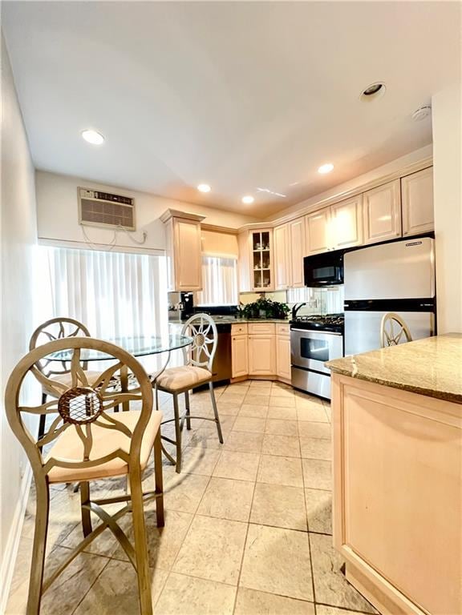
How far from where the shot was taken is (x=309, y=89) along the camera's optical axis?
5.77 feet

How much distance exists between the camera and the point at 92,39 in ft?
4.58

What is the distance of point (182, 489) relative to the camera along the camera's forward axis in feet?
5.14

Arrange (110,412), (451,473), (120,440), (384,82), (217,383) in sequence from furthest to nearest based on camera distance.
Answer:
(217,383) > (110,412) > (384,82) > (120,440) > (451,473)

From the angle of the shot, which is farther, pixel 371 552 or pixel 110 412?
pixel 110 412

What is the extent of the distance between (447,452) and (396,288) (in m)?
1.72

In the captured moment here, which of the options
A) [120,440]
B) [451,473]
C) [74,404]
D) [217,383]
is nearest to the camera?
[451,473]

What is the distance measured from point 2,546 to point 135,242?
118 inches

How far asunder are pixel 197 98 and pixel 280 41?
65cm

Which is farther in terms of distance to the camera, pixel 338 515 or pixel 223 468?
pixel 223 468

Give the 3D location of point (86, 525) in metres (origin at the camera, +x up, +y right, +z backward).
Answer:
(-1.11, -0.73, -1.24)

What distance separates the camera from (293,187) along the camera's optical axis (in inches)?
132

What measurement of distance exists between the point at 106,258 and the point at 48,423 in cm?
198

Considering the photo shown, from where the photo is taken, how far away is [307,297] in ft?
12.4

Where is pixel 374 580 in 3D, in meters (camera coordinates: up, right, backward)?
(-1.00, 0.52, -0.90)

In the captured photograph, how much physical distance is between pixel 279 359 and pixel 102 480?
2435 mm

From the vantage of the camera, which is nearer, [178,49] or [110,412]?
[178,49]

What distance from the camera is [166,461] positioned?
6.12ft

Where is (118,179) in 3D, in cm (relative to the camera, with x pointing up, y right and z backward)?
(157, -138, -302)

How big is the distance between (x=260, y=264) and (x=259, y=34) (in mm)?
2799

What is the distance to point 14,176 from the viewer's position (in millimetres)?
1653

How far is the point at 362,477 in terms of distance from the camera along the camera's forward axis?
3.05 ft

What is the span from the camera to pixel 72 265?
9.86 ft
